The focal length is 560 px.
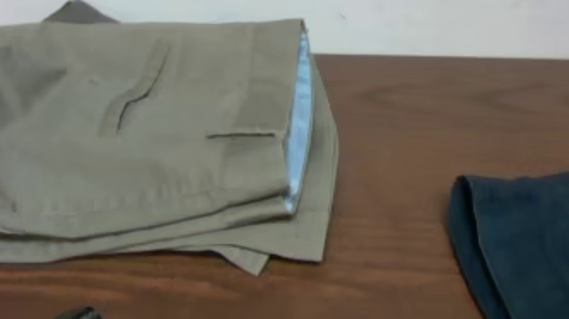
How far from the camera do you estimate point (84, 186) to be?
345mm

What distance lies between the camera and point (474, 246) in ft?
1.104

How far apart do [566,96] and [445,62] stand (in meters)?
0.134

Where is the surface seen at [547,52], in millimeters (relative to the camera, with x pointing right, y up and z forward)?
(294, 120, 581)

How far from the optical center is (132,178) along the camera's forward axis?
0.345m

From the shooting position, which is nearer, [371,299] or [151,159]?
[371,299]

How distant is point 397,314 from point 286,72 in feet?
0.673

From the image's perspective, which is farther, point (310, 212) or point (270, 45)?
point (270, 45)

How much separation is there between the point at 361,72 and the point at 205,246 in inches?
11.60

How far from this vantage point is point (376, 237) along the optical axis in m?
0.361

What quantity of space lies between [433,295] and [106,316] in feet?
0.591

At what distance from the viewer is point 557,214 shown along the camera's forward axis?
33.6cm

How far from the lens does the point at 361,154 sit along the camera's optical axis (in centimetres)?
44.2

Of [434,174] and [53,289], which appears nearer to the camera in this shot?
[53,289]

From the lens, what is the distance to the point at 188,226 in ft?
1.112

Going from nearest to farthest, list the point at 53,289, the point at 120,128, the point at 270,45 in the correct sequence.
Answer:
the point at 53,289
the point at 120,128
the point at 270,45

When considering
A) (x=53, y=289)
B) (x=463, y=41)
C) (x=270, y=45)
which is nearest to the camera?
(x=53, y=289)

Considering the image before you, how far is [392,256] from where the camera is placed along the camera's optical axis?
0.345 m

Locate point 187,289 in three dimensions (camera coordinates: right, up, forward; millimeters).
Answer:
(-54, -74, 332)

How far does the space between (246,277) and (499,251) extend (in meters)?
0.153

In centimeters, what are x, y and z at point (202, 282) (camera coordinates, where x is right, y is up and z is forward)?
(-4.6, -7.1, 33.5)

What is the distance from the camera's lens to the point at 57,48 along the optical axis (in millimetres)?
446

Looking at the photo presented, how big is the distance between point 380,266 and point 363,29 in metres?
0.319
